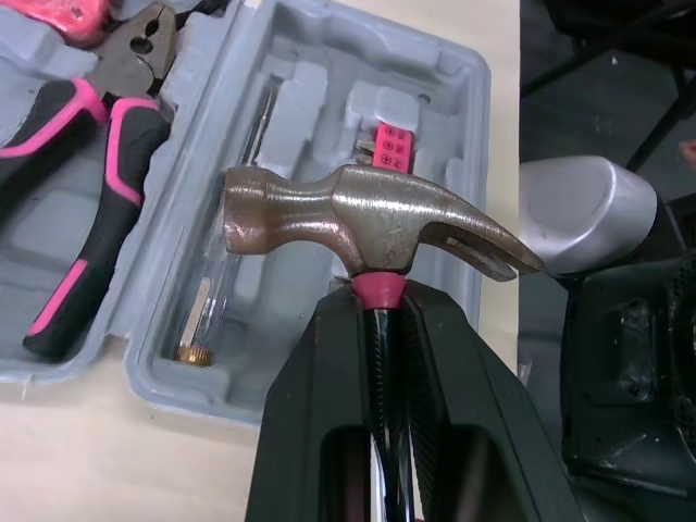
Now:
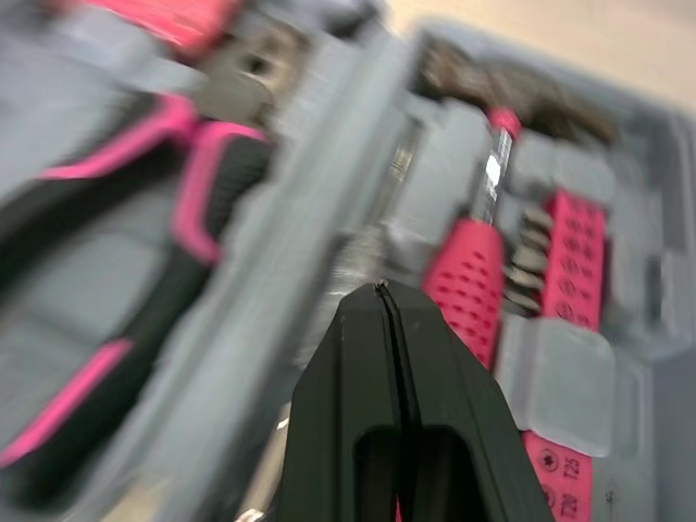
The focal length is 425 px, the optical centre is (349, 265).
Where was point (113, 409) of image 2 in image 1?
[92, 298]
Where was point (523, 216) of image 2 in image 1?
[354, 144]
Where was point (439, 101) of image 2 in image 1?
[292, 61]
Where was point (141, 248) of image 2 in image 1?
[84, 198]
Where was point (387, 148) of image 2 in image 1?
[254, 104]
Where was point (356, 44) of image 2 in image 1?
[222, 19]
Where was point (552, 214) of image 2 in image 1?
[374, 140]
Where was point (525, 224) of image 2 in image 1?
[356, 149]
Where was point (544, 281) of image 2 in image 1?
hidden
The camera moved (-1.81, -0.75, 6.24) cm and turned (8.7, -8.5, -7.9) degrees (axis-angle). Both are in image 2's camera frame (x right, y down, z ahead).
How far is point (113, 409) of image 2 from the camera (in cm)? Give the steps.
Match in image 1: (92, 298)
Lens distortion: small
Without the rotation = (92, 298) rotated by (-8.7, 8.5, 7.9) degrees = (162, 329)
Disparity in y = 329 - 409 = -80 px
Pixels from centre = 329 - 265 = 64 px
Depth = (focal length * move down - pixels from centre * move ahead) / disparity = (425 * (-0.75) - 64 * 6.24) / (-80) = (-318.75 - 399.36) / (-80) = -718.11 / (-80) = 9.0 cm
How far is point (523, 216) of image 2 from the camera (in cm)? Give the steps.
Match in image 1: (354, 144)
Lens distortion: small
Without the rotation = (354, 144) rotated by (-8.7, 8.5, 7.9) degrees = (428, 216)
Disparity in x = 428 - 523 = -95 px
Pixels from centre = 428 - 349 = 79 px
Depth = (focal length * move right - pixels from centre * move ahead) / disparity = (425 * (-1.81) - 79 * 6.24) / (-95) = (-769.25 - 492.96) / (-95) = -1262.21 / (-95) = 13.3 cm
